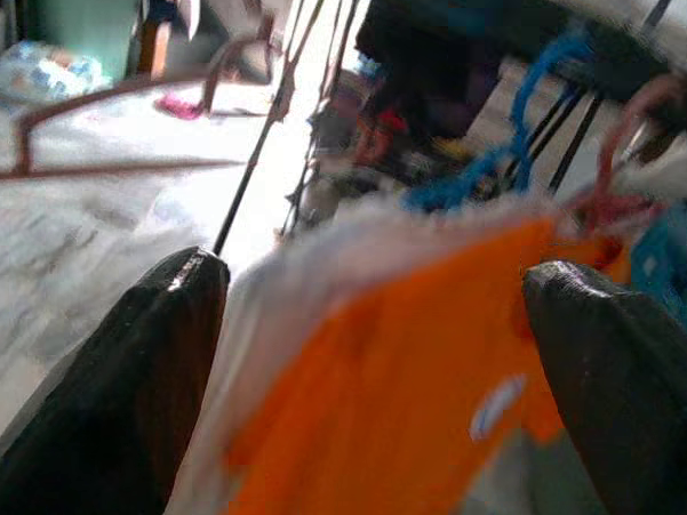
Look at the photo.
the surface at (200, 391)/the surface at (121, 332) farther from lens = the surface at (200, 391)
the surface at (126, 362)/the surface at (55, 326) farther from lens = the surface at (55, 326)
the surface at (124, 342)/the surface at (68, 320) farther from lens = the surface at (68, 320)
